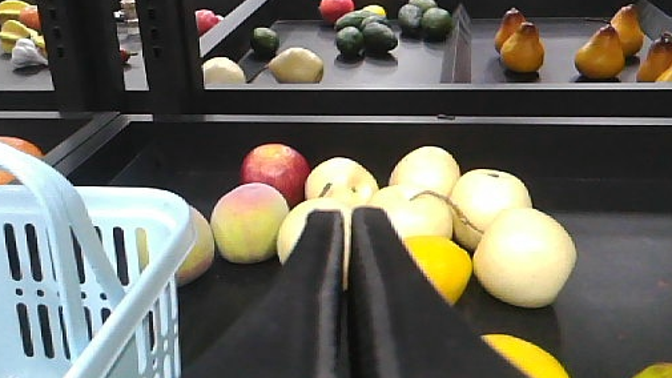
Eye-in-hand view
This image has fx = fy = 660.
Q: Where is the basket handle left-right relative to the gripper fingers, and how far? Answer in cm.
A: 12.3 centimetres left
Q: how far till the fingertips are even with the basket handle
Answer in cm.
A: 15.5 centimetres
